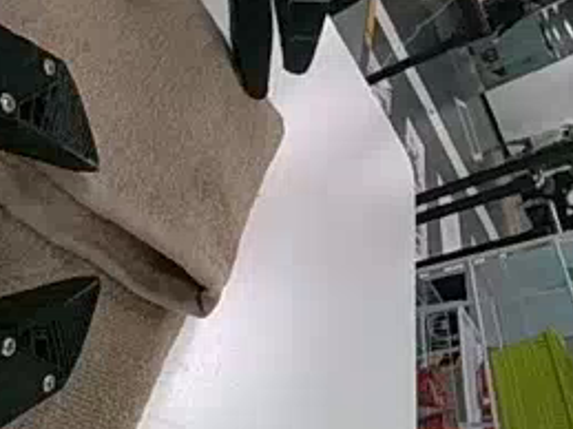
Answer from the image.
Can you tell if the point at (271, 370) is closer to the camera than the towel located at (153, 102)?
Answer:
No.
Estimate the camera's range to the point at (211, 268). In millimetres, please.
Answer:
Approximately 235 millimetres.
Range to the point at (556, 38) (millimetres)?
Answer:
Approximately 7737 millimetres.
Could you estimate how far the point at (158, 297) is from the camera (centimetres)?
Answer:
Approximately 22.0 centimetres.
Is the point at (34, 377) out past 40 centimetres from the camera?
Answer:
No.
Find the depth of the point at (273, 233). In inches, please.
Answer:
Approximately 13.6 inches.
